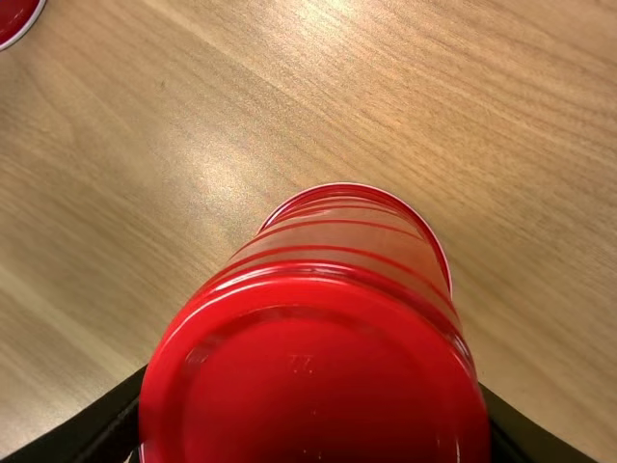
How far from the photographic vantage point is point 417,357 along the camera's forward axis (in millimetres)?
64

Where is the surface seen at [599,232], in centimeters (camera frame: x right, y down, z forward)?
(12.5, 0.0, 15.6)

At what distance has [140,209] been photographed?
0.185m

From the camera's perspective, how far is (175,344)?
0.230 feet

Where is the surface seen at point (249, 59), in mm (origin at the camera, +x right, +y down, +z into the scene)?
(-24, -80, 171)

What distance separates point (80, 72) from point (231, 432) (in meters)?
0.189

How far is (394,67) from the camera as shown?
6.38 inches

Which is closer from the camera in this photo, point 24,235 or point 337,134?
point 337,134

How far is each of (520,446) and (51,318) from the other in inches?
8.56

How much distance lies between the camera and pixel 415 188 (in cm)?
16.6

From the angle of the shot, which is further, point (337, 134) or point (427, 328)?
point (337, 134)

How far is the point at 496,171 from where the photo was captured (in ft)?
0.525

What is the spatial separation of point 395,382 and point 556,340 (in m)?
0.138

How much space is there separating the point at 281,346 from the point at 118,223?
152 mm

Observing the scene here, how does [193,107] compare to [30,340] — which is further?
[30,340]

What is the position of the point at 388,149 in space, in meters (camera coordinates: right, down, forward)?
(0.038, -0.037, 0.166)

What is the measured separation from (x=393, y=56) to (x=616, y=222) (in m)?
0.117

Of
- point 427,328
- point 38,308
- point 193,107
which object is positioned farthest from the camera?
point 38,308

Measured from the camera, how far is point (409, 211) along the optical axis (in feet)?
0.547

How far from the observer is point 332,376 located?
0.066m

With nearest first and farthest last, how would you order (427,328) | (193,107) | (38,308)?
(427,328) → (193,107) → (38,308)

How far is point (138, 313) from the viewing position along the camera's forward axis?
0.190 m

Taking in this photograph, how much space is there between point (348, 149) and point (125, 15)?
12.5cm
